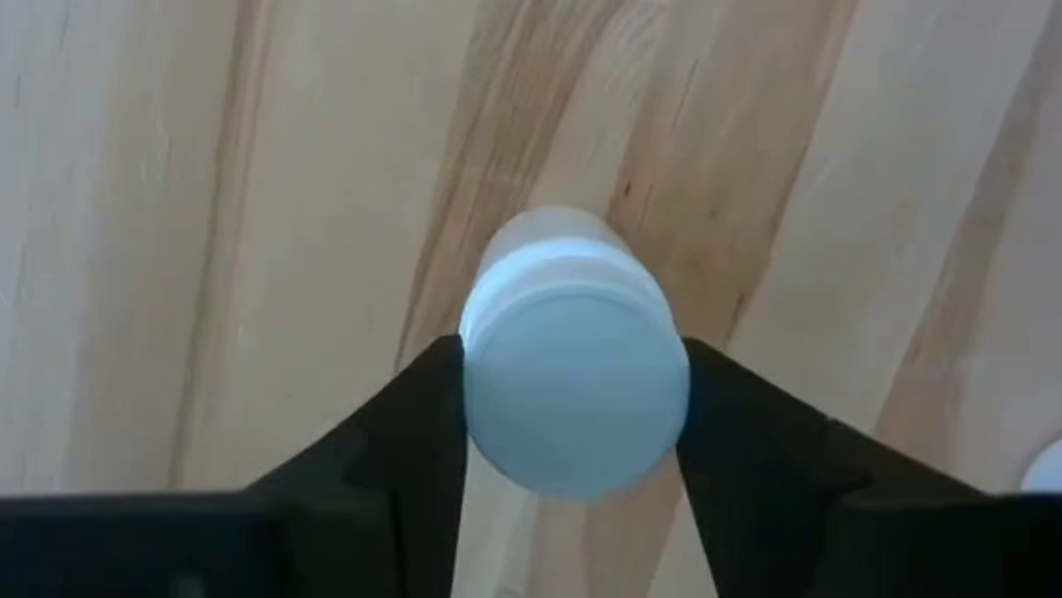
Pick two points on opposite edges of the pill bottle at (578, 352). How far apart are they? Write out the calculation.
Real size ~ 3.3 cm
Edges: (463, 360), (682, 346)
Apparent size = sqrt((682 - 463)**2 + (360 - 346)**2) = 219 px
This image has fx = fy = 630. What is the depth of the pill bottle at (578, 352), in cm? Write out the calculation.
Depth = focal length * real size / apparent size = 630 * 3.3 / 219 = 9.5 cm
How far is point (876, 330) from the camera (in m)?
0.17
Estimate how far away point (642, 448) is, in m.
0.10
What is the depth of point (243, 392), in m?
0.18
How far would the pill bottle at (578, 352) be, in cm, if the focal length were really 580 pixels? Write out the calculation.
Depth = focal length * real size / apparent size = 580 * 3.3 / 219 = 8.7 cm
